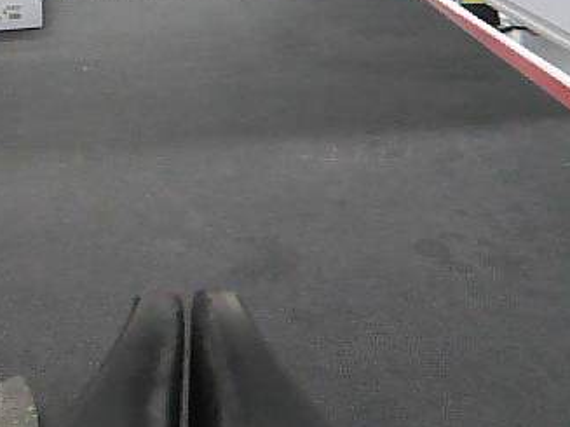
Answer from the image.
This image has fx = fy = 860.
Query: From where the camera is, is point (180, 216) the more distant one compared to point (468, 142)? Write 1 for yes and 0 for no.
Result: 0
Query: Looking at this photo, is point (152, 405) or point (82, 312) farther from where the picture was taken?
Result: Point (82, 312)
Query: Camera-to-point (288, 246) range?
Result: 0.554m
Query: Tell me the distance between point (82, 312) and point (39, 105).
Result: 0.394m
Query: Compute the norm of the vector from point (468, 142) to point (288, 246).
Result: 0.234m
